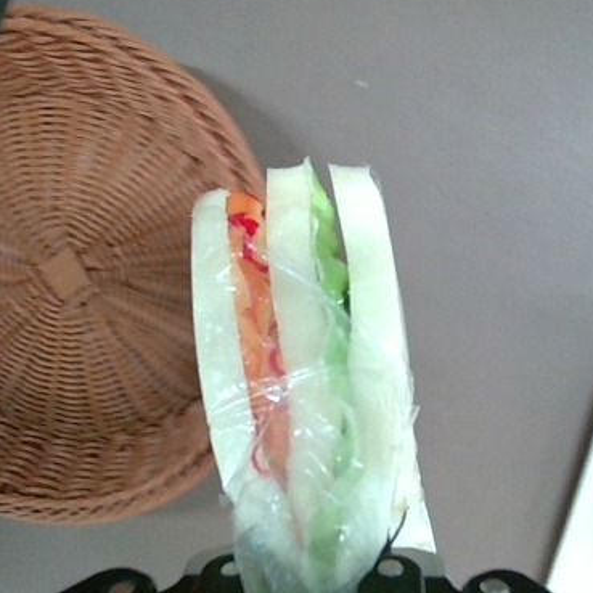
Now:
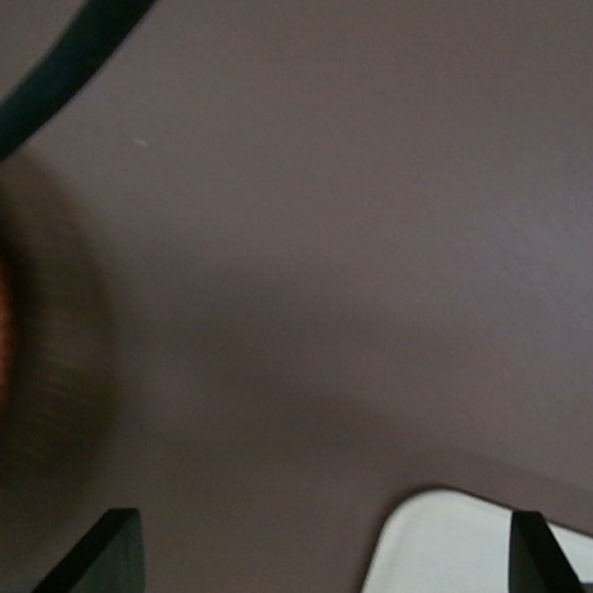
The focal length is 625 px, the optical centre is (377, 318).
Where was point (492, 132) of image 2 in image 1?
out of view
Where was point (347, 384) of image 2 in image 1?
[563, 285]
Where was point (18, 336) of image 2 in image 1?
hidden
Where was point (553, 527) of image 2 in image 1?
out of view
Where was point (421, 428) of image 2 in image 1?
out of view
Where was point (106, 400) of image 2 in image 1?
hidden
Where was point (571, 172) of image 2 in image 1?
out of view
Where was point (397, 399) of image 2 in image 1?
out of view
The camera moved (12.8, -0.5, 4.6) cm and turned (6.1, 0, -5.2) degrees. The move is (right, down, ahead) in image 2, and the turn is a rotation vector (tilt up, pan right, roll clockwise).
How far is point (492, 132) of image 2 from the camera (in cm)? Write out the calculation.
Same point in image 1: out of view, so can't triangulate
Depth ~ 31.5 cm
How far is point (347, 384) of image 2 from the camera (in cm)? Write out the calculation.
Same point in image 1: (563, 285)
Lens distortion: small
With the camera's turn undone = (563, 285) rotated by (-6.1, 0, 5.2) degrees = (562, 369)
Shift in x = 562 - 347 = 215 px
Pixels from centre = 562 - 377 = 185 px
Depth = (focal length * move right - pixels from centre * move ahead) / shift = (625 * 12.8 - 185 * 4.6) / 215 = (8000 - 851) / 215 = 7149 / 215 = 33.3 cm
